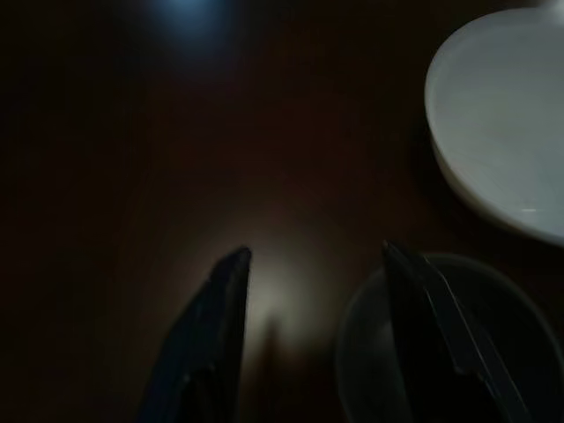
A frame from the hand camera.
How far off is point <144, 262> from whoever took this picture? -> 21.6 centimeters
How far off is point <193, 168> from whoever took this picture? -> 23.9 centimeters
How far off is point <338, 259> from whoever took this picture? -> 21.7 centimeters
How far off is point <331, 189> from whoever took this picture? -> 23.5 centimeters
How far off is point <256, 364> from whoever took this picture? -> 19.1 centimeters
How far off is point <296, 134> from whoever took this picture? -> 25.0 centimeters
